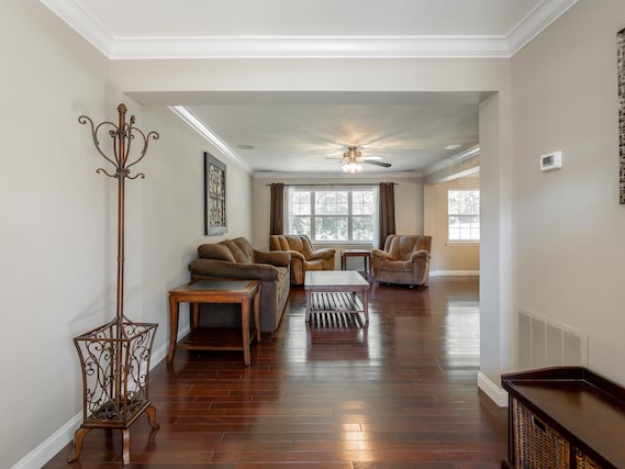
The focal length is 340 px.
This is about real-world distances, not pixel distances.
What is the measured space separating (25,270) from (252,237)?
19.7ft

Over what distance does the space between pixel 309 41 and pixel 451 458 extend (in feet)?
8.50

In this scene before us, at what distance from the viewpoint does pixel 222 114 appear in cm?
359

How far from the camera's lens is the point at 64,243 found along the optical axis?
1827 mm

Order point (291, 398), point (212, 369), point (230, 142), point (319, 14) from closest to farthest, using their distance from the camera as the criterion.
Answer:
point (319, 14) → point (291, 398) → point (212, 369) → point (230, 142)

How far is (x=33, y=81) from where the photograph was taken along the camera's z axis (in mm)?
1613

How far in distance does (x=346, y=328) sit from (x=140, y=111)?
2.99 metres

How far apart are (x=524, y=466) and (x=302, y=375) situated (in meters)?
1.60

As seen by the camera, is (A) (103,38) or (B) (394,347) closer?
(A) (103,38)

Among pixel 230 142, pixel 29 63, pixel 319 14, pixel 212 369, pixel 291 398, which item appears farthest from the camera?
pixel 230 142

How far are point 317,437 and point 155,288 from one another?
75.6 inches

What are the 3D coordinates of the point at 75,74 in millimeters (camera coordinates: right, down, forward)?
(-1346, -909, 1902)

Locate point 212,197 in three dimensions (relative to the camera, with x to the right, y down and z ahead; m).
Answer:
(-1.35, -0.50, 4.54)

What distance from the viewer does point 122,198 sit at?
74.4 inches

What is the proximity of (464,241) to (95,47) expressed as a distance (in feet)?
24.9

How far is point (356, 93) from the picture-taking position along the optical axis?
2.30 meters

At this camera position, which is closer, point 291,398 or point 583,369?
point 583,369

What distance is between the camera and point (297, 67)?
7.40ft

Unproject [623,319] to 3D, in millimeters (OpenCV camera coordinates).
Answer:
(1345, 366, 1449)

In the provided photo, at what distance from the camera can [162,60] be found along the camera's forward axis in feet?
7.43

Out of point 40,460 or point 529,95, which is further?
point 529,95

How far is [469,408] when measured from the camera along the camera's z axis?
2.22 metres

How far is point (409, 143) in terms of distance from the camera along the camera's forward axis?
4.92m
